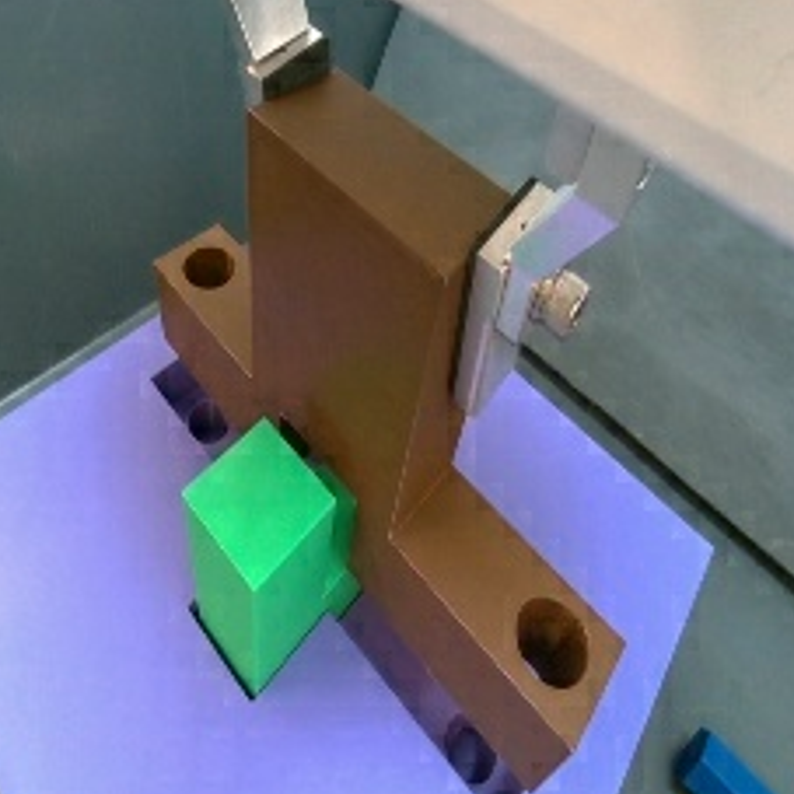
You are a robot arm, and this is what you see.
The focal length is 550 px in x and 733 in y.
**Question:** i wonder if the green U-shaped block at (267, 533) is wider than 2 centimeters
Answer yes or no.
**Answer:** yes

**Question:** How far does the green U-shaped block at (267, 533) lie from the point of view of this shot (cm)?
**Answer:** 14.4 centimeters

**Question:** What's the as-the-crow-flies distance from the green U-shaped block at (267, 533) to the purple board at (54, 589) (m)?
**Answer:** 0.089 meters

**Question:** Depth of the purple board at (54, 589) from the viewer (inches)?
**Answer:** 7.2 inches

